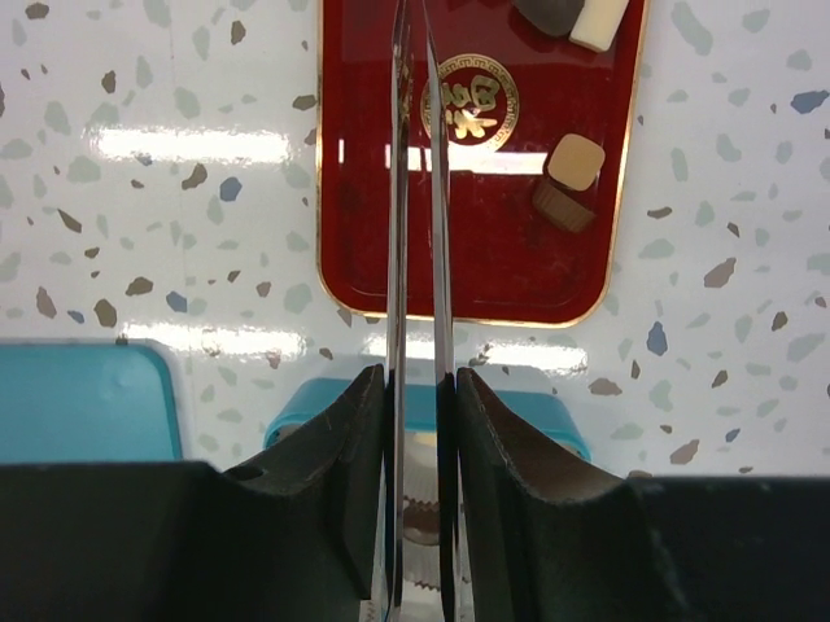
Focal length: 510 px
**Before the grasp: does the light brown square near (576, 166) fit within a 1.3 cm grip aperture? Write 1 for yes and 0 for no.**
0

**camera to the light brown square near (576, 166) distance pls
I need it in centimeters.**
About 28.1 cm.

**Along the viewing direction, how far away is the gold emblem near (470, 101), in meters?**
It's 0.285 m away.

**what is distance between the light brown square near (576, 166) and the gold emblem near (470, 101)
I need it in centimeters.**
roughly 7.0 cm

